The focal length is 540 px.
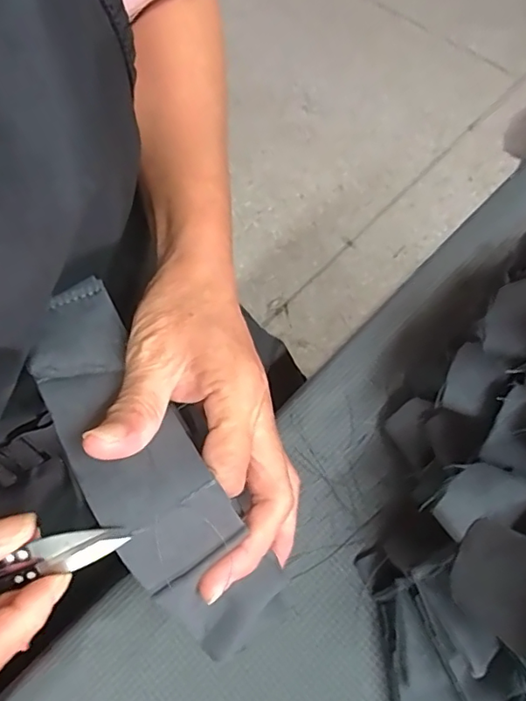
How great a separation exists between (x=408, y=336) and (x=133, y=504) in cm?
24.9

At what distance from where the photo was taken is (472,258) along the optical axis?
15.81 inches

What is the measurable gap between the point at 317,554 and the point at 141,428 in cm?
15.4

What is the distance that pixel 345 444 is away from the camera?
33.3cm

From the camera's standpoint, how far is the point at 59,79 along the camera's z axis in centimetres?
17.7

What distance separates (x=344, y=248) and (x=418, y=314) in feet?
3.723

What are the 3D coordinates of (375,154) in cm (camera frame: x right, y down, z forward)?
(34.0, -59.2, 172.7)

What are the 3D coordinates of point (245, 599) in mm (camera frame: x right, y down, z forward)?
(-7, 102, 215)

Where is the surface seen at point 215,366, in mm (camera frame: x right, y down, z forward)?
(-19, 7, 214)

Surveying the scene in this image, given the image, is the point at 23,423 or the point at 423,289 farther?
the point at 423,289

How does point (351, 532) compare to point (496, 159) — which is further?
point (496, 159)

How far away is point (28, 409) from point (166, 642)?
0.474 feet

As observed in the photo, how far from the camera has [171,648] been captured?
0.273 m

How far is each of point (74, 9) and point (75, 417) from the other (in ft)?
0.467

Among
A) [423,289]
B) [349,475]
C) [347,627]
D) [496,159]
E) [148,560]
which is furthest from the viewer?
[496,159]

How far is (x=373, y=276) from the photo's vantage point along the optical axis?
142.4 cm

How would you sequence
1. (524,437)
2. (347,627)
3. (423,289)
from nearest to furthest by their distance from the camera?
(524,437) → (347,627) → (423,289)

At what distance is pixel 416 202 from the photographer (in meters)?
1.618

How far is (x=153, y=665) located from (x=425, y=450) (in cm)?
18.6

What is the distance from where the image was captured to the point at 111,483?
0.202m

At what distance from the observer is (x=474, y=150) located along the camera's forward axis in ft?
5.798

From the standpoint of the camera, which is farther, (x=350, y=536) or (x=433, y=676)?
(x=350, y=536)

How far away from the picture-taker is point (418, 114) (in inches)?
76.51
